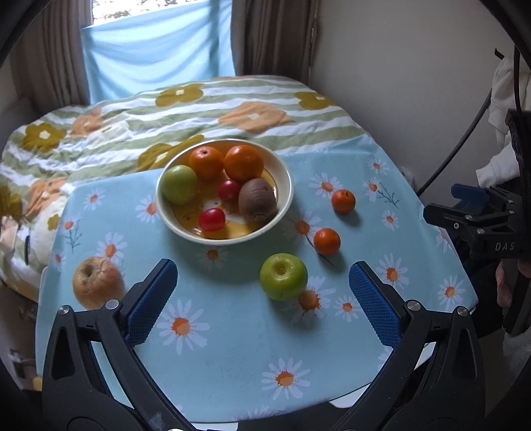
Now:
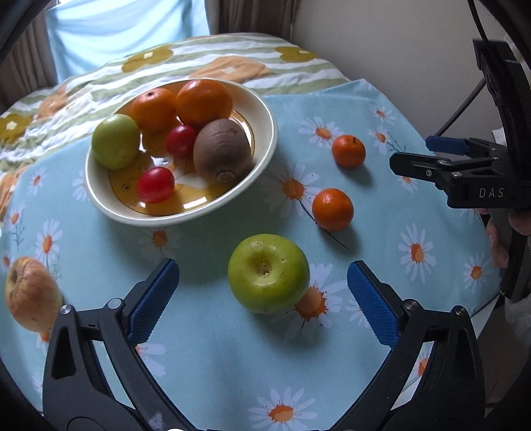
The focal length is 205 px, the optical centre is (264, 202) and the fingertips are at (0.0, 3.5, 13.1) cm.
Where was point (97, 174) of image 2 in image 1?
[165, 206]
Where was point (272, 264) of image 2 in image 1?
[286, 268]
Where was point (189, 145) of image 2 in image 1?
[235, 194]
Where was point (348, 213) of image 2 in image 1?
[336, 244]
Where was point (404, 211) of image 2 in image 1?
[384, 244]
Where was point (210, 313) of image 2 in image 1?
[243, 302]
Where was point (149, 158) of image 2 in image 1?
[203, 198]
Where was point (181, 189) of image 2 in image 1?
[228, 223]
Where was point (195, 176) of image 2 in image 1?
[238, 216]
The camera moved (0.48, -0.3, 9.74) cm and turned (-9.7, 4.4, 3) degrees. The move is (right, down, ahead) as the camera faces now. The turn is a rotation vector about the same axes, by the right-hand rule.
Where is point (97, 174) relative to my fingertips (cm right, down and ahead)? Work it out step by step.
In image 1: (165, 206)
Lens distortion: too large to triangulate
Depth ≈ 14.9 cm
Right of the camera ≈ -16.2 cm
Down from the camera ≈ -2.7 cm
Offset = (right, down, depth) - fingertips = (-16.2, -2.7, 14.9) - (0.0, 3.5, 13.1) = (-16.2, -6.2, 1.8) cm
Is that point where the fingertips would close? no
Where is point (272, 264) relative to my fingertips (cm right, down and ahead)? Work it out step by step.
In image 1: (286, 268)
Lens distortion: too large to triangulate
Depth ≈ 11.0 cm
Right of the camera = (x - centre x) × depth / focal length = (272 - 264) × 11.0 / 205 = 0.4 cm
Down from the camera = (y - centre y) × depth / focal length = (264 - 202) × 11.0 / 205 = 3.3 cm
Offset = (right, down, depth) - fingertips = (0.4, 3.3, 11.0) - (0.0, 3.5, 13.1) = (0.4, -0.2, -2.1) cm
Is that point where the fingertips would close? yes
